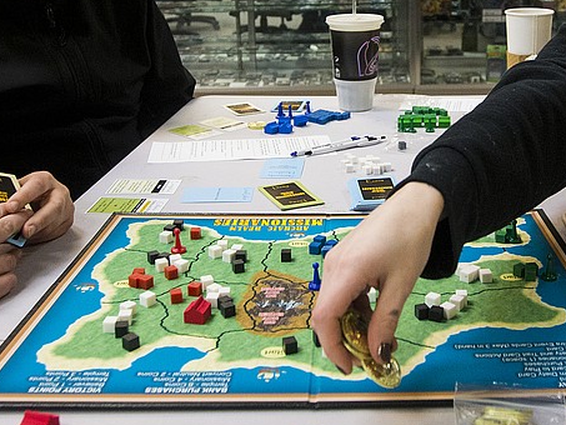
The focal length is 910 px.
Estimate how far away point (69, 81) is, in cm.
145.5
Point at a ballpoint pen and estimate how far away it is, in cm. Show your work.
Position in the image: (340, 145)
Endpoints: (290, 155), (385, 138)
Size in the image = √((385 − 290)² + (155 − 138)²) = 97 px
Physical size ≈ 14.1 cm
Depth = focal length × physical size ÷ size in the image = 910 × 14.1 ÷ 97 = 132.3 cm
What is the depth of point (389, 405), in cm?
69.3
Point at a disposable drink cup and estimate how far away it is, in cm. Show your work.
Position in the image: (355, 58)
Endpoints: (354, 14), (355, 111)
Size in the image = √((355 − 354)² + (111 − 14)²) = 97 px
Physical size ≈ 16.2 cm
Depth = focal length × physical size ÷ size in the image = 910 × 16.2 ÷ 97 = 152.0 cm
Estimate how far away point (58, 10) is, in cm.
150.1
